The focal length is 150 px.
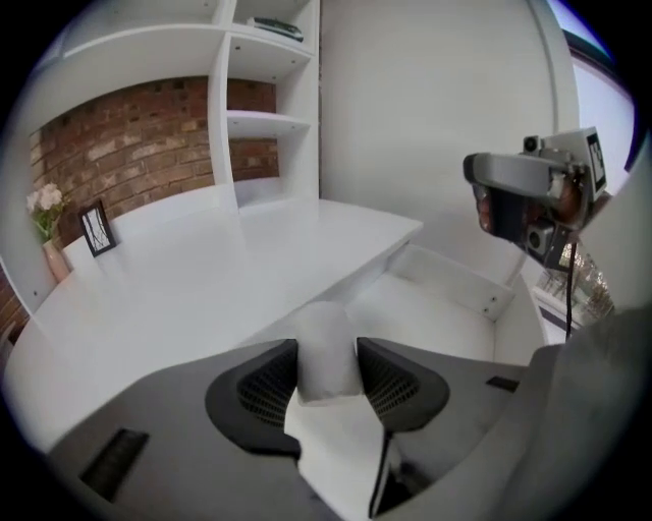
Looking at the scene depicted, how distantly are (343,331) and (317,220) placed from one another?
273mm

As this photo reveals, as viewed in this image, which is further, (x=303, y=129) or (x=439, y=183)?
(x=439, y=183)

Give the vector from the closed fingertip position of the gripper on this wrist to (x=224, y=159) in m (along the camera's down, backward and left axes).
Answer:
(-0.300, -0.183, 0.258)

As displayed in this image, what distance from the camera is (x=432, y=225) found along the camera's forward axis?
1.920 feet

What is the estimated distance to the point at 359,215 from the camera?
37.4 centimetres

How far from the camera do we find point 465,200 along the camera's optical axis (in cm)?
45.2

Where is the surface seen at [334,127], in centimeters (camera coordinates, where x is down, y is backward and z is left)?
(-72.6, -68.5, -3.8)

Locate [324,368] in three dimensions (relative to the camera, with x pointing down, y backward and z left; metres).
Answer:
(0.064, -0.079, 0.002)

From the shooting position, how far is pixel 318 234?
0.266 m

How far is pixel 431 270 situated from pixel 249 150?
0.826 metres

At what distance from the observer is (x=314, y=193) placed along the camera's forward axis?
1.771ft

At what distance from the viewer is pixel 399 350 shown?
0.231 feet

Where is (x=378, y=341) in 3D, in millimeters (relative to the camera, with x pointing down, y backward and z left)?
(52, -90, -33)

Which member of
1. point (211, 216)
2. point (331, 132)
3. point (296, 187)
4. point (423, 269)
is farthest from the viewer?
point (331, 132)

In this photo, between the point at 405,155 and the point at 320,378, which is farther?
the point at 405,155

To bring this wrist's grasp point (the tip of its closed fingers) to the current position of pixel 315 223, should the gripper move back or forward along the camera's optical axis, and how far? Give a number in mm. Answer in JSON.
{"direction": "forward", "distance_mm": 204}

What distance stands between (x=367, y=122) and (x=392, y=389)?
0.890 metres

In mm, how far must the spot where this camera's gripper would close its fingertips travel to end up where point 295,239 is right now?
173

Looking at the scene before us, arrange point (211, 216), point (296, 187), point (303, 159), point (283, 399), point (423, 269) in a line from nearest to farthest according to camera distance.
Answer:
point (283, 399) → point (423, 269) → point (211, 216) → point (303, 159) → point (296, 187)

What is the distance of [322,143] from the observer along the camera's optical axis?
78.5 cm

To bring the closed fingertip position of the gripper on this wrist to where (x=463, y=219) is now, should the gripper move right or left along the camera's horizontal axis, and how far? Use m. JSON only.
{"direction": "right", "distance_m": 0.528}

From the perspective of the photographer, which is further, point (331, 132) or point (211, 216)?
point (331, 132)

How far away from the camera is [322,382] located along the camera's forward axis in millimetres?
74

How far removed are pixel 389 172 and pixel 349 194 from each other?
25.6 cm

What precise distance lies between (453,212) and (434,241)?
0.155 metres

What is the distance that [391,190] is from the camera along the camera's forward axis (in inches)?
25.55

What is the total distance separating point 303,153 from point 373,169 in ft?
1.189
